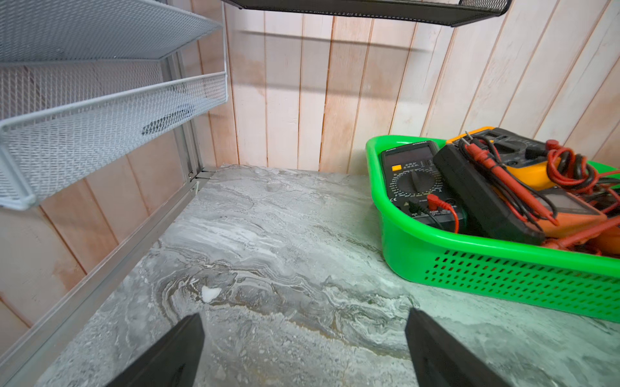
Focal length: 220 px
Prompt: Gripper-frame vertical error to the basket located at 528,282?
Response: 7.7cm down

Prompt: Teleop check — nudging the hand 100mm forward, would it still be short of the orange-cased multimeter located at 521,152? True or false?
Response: true

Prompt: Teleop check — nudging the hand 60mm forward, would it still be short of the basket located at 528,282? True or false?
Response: true

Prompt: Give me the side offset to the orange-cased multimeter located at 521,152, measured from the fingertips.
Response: 25.0cm right

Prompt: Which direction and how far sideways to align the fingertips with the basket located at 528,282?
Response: 22.0cm right

